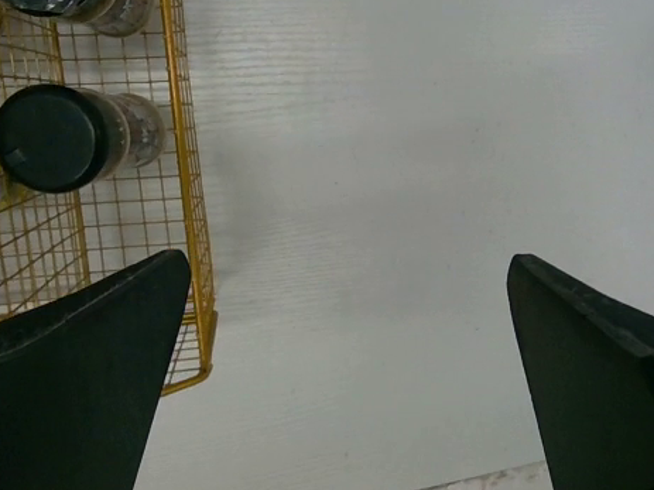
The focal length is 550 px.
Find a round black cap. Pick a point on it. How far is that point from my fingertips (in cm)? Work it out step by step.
Where the fingertips would meet: at (348, 262), depth ≈ 14.9 cm
Round black cap: at (50, 133), depth ≈ 19.9 cm
Forward = object depth − fingertip depth = 19.9 − 14.9 = 5.0 cm
Right of the fingertips ≈ -11.0 cm
Down from the fingertips ≈ -4.1 cm
Distance = √(forward² + right² + down²) = √(5.0² + (-11.0)² + (-4.1)²) = 12.8 cm
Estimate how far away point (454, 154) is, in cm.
38.4
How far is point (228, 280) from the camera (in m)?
0.364
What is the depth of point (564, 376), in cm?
10.9
